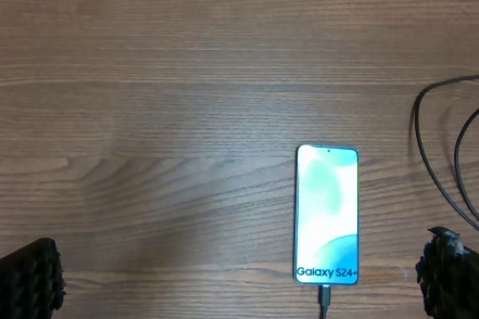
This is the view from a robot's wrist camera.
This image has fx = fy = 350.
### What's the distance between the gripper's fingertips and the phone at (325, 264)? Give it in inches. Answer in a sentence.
It's 13.5 inches.

